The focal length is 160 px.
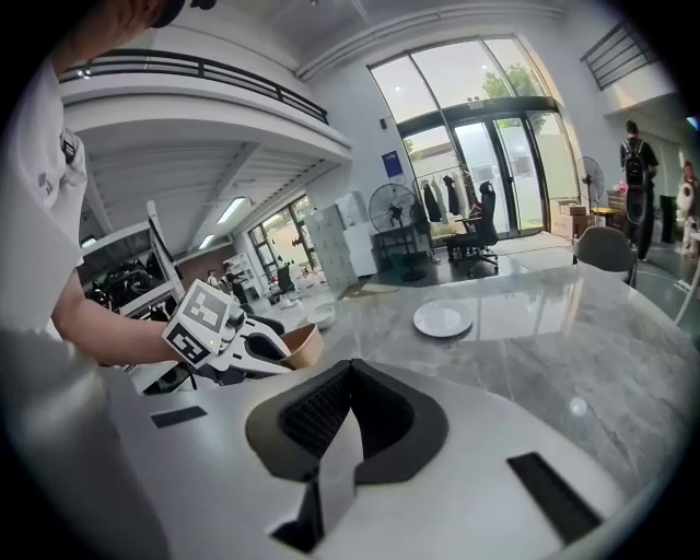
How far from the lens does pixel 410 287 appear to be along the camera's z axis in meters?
2.324

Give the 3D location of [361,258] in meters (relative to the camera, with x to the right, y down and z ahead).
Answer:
(0.203, -0.412, 3.313)

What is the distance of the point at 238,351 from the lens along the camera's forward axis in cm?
19.4

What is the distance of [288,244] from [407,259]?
3.367 meters

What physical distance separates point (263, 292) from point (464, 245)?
211.74 inches

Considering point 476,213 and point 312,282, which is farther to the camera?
point 312,282

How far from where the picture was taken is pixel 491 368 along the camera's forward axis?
9.07 inches

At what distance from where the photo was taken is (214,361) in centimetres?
15.2

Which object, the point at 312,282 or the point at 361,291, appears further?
the point at 312,282

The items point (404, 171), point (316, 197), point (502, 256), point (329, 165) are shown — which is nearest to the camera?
point (502, 256)

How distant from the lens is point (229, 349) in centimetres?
18.1

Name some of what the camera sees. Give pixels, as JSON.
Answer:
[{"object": "container", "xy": [304, 343]}]

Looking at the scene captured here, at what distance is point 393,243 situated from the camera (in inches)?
127.76

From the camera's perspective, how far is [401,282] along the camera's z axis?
254.1 centimetres

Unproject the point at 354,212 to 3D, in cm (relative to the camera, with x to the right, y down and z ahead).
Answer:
(7.0, -131.6, 314.7)

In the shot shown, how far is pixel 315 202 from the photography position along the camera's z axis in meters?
3.683

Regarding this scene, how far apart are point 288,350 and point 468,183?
360.7 cm

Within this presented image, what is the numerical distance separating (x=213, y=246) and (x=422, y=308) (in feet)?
20.004
